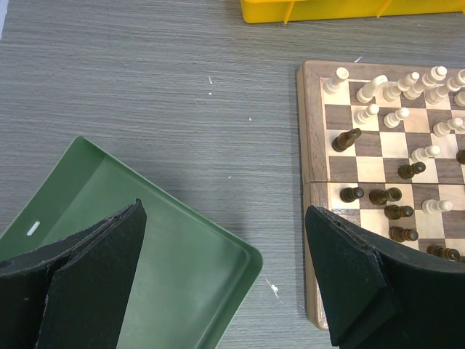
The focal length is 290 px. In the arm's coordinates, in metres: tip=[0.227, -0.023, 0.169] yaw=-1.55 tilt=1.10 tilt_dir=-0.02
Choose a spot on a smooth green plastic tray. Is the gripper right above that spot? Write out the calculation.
Smooth green plastic tray: pixel (197, 272)
Going straight down, the gripper lands at: (218, 223)
Error right in the image ≈ -0.020 m
Error up in the image ≈ -0.047 m
Image right, in the arm's axes = (cos(yaw), sin(yaw)) = (cos(-1.55), sin(-1.55)) = (0.021, -1.000)
Image up, in the arm's axes = (-sin(yaw), cos(yaw)) = (1.000, 0.021)
Move = error right × image right + error up × image up = -0.020 × (0.021, -1.000) + (-0.047) × (1.000, 0.021) = (-0.047, 0.019) m
Goal = tip + move = (0.227, -0.023) + (-0.047, 0.019) = (0.180, -0.004) m
Length of the move = √((-0.047)² + 0.019²) = 0.051 m
Lined up (within 0.02 m)? 0.051 ≥ 0.02, so no
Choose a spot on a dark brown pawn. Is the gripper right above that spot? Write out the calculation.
Dark brown pawn: pixel (380, 196)
Going straight down, the gripper lands at: (218, 223)
Error right in the image ≈ 0.161 m
Error up in the image ≈ 0.026 m
Image right, in the arm's axes = (cos(yaw), sin(yaw)) = (cos(-1.55), sin(-1.55)) = (0.021, -1.000)
Image up, in the arm's axes = (-sin(yaw), cos(yaw)) = (1.000, 0.021)
Move = error right × image right + error up × image up = 0.161 × (0.021, -1.000) + 0.026 × (1.000, 0.021) = (0.029, -0.160) m
Goal = tip + move = (0.227, -0.023) + (0.029, -0.160) = (0.256, -0.183) m
Length of the move = √(0.029² + (-0.160)²) = 0.163 m
Lined up (within 0.02 m)? 0.163 ≥ 0.02, so no
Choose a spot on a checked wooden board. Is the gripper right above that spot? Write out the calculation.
Checked wooden board: pixel (368, 165)
Going straight down, the gripper lands at: (218, 223)
Error right in the image ≈ 0.160 m
Error up in the image ≈ 0.062 m
Image right, in the arm's axes = (cos(yaw), sin(yaw)) = (cos(-1.55), sin(-1.55)) = (0.021, -1.000)
Image up, in the arm's axes = (-sin(yaw), cos(yaw)) = (1.000, 0.021)
Move = error right × image right + error up × image up = 0.160 × (0.021, -1.000) + 0.062 × (1.000, 0.021) = (0.065, -0.159) m
Goal = tip + move = (0.227, -0.023) + (0.065, -0.159) = (0.292, -0.182) m
Length of the move = √(0.065² + (-0.159)²) = 0.172 m
Lined up (within 0.02 m)? 0.172 ≥ 0.02, so no
